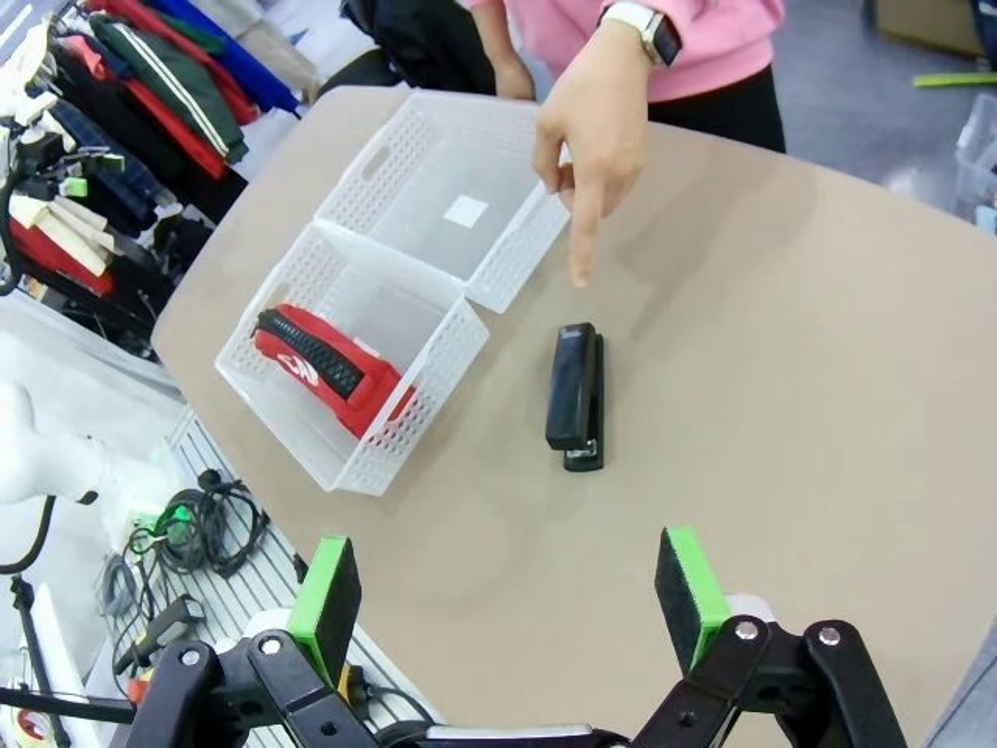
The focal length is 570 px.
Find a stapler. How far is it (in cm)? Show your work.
Pixel: (575, 388)
Edge pixels: (574, 324), (574, 471)
Apparent span = 471 − 324 = 147 px
Physical span ≈ 11.9 cm
Distance from the camera = focal length × physical span / apparent span = 570 × 11.9 / 147 = 46.1 cm
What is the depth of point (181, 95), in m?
1.45
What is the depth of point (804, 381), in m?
0.39
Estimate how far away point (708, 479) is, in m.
0.40
